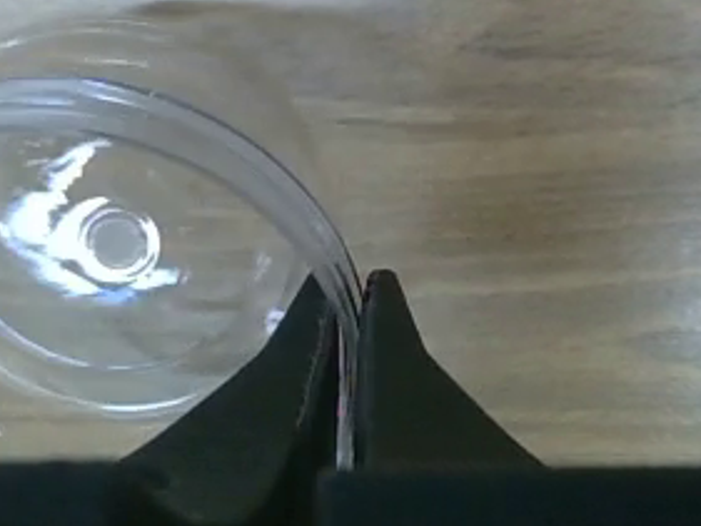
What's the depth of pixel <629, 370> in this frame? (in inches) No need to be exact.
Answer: 7 inches
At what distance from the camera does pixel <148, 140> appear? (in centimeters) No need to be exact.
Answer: 18 centimeters
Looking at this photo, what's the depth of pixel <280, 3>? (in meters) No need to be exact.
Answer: 0.18 meters
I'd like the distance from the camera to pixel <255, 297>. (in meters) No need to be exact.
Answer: 0.19 meters
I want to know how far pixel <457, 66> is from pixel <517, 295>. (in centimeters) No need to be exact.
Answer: 5 centimeters
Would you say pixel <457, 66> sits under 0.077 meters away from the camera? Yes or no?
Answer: No
